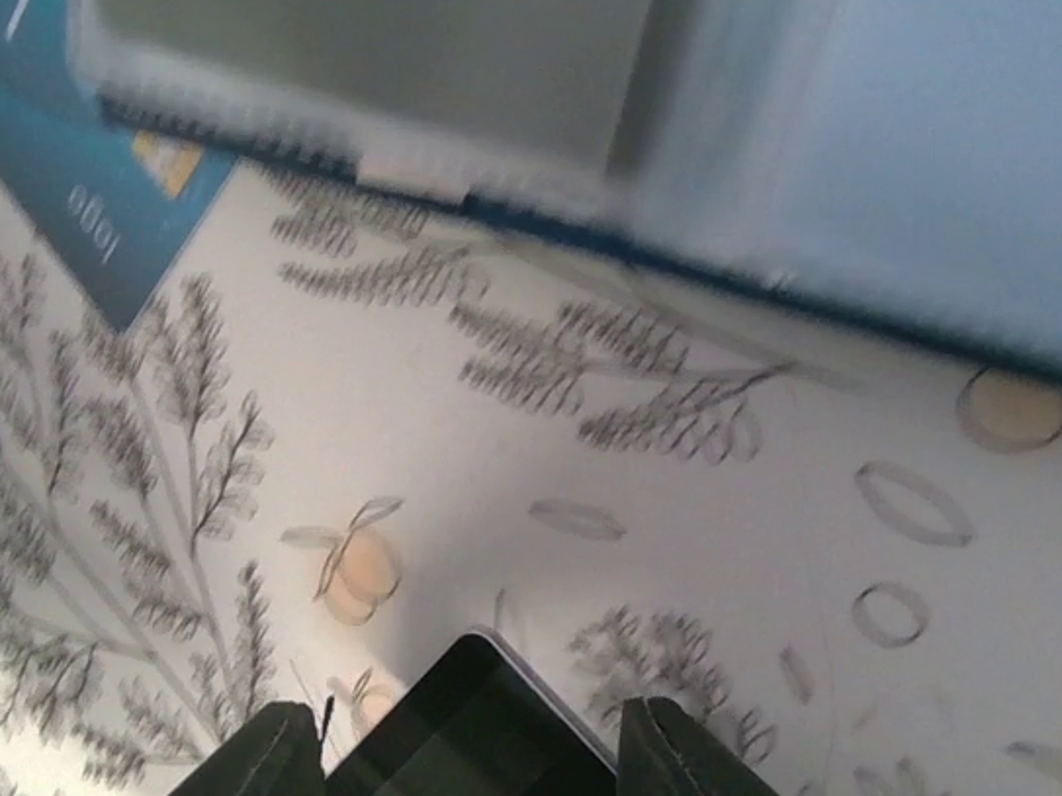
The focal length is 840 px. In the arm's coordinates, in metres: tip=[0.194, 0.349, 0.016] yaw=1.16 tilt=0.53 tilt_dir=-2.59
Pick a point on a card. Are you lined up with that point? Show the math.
Card: at (476, 763)
Spot straight below the gripper: (513, 712)
Error right in the image: about -0.005 m
Error up in the image: about -0.008 m
Image right, in the arm's axes = (cos(yaw), sin(yaw)) = (cos(1.16), sin(1.16)) = (0.399, 0.917)
Image up, in the arm's axes = (-sin(yaw), cos(yaw)) = (-0.917, 0.399)
Move = error right * image right + error up * image up = -0.005 * (0.399, 0.917) + (-0.008) * (-0.917, 0.399) = (0.005, -0.008) m
Goal = tip + move = (0.194, 0.349) + (0.005, -0.008) = (0.199, 0.341) m
Distance to move = sqrt(0.005^2 + (-0.008)^2) = 0.009 m
Lined up (within 0.02 m)? 0.009 < 0.02, so yes
